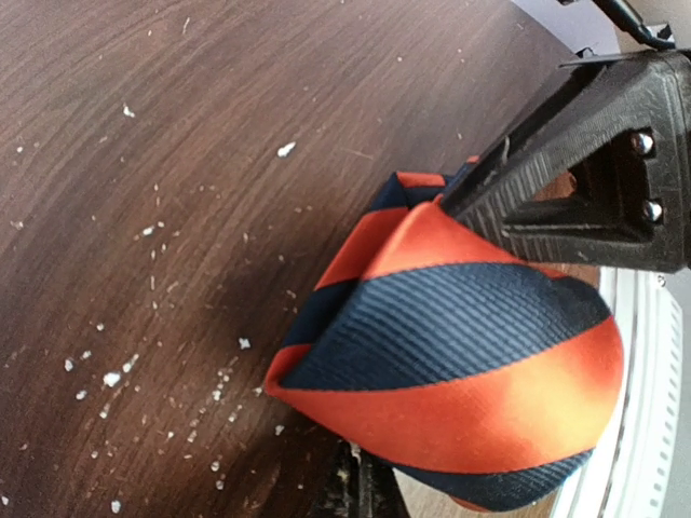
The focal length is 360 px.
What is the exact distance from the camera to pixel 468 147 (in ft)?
0.58

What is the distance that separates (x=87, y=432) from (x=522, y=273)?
125mm

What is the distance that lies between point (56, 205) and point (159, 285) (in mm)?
52

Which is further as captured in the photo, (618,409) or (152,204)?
(618,409)

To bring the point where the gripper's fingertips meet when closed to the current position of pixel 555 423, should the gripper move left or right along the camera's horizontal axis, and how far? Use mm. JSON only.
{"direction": "right", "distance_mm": 37}

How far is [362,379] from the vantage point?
0.213 ft

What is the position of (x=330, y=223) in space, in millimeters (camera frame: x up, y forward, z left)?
(17, 133, 9)

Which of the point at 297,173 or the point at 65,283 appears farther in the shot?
the point at 297,173

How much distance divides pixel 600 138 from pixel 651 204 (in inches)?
1.08

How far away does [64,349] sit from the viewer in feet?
0.28

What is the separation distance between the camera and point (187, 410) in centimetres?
9.5

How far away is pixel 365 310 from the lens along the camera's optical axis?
6.6 cm

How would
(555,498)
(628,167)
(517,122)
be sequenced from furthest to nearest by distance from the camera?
(555,498) → (517,122) → (628,167)

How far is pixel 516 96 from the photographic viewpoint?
0.22 metres

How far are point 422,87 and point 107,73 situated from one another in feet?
0.52

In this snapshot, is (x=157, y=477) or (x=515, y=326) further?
(x=157, y=477)

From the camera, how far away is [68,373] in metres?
0.08

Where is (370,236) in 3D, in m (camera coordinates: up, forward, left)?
(0.011, 0.125, -0.005)

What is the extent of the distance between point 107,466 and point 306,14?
229 millimetres

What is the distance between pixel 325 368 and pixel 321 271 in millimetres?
61

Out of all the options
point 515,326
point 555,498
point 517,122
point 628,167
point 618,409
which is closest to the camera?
point 515,326

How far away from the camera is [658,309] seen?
0.671 feet

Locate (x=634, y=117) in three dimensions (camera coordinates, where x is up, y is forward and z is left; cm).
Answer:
(4.0, 6.9, -7.2)

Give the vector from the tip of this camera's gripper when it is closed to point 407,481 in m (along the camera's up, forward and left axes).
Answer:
(-0.022, 0.018, -0.017)

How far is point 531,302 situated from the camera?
2.59 inches

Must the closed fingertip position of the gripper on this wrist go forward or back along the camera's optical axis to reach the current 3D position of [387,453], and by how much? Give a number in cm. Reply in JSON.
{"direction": "back", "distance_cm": 2.5}

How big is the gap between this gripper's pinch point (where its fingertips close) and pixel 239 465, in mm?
37
